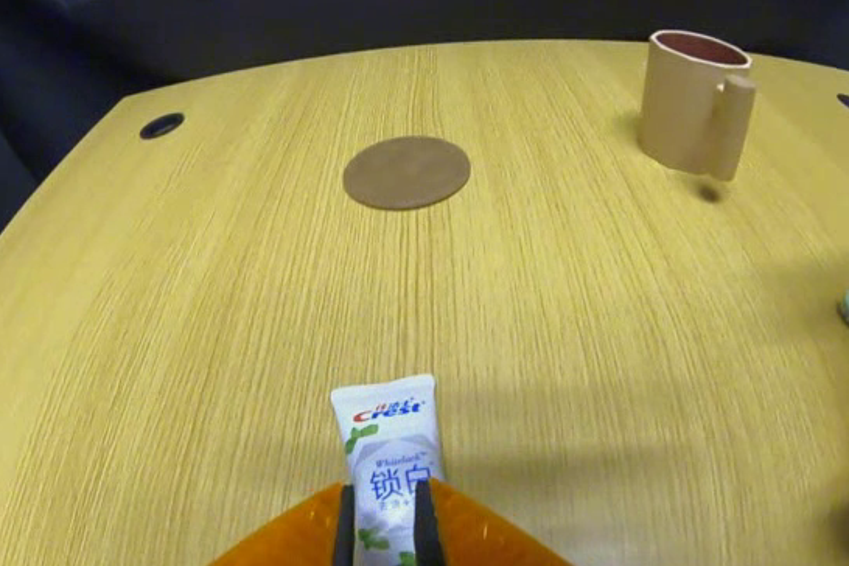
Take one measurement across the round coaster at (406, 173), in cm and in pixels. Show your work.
True size ≈ 9.5 cm
Opposite edges: (342, 173), (470, 173)
Size in the image = 470 - 342 = 128 px
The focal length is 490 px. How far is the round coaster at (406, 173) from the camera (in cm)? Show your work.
Distance from the camera = focal length · true size / size in the image = 490 · 9.5 / 128 = 36.4 cm
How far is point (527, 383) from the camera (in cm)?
23.0
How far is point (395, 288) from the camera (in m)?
0.281
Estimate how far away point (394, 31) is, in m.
0.532
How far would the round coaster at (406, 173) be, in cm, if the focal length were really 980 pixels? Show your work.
Distance from the camera = focal length · true size / size in the image = 980 · 9.5 / 128 = 72.7 cm
